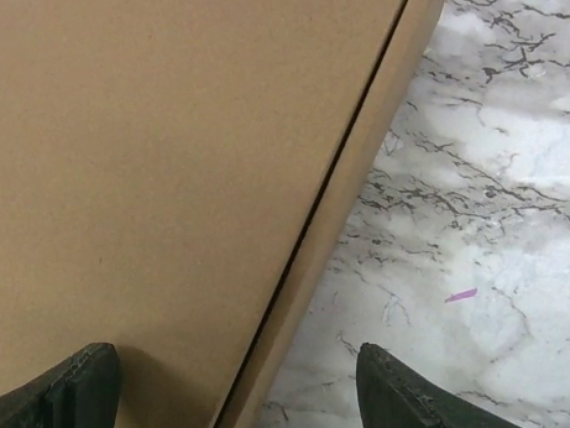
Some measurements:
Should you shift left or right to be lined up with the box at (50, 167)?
left
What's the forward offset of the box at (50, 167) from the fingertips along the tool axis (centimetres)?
5.0 centimetres
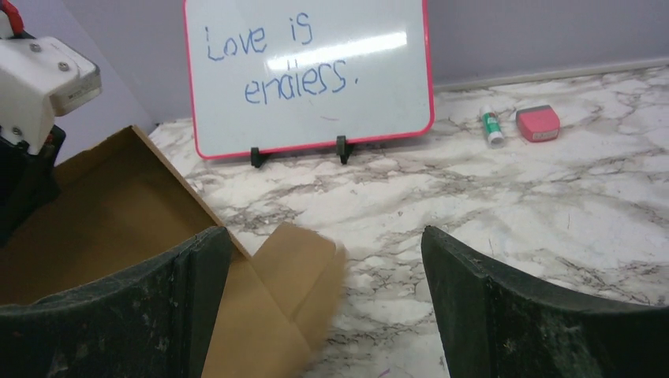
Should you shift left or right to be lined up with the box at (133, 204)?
left
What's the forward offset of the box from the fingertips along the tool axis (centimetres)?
14.7 centimetres
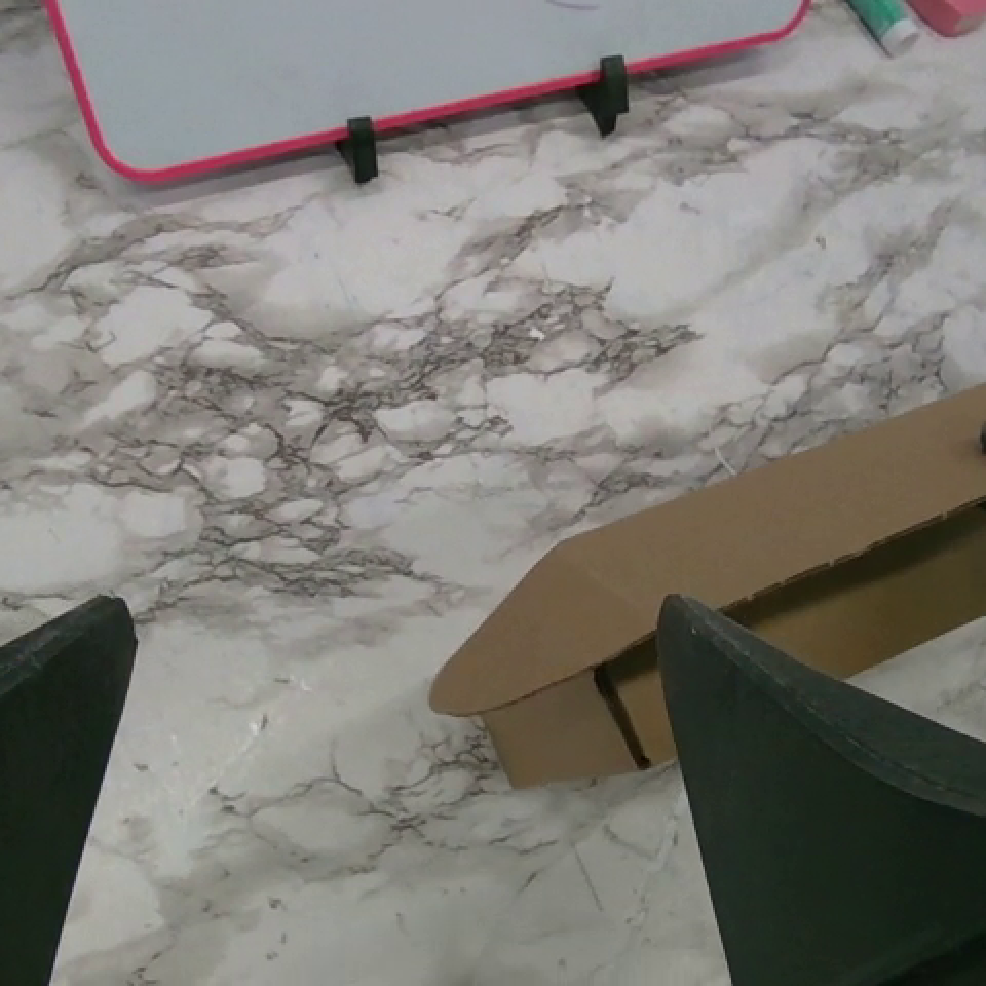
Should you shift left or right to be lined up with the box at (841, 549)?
right
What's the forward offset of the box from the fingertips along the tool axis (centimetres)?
4.3 centimetres
